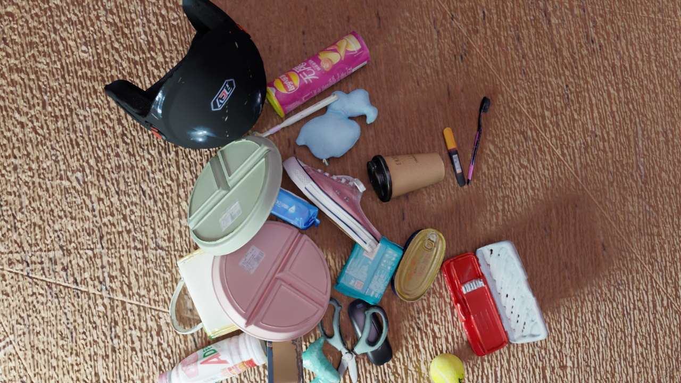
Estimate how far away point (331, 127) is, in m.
0.931
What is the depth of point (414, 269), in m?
0.927
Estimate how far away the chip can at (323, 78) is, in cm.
95.2
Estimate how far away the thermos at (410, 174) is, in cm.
94.7
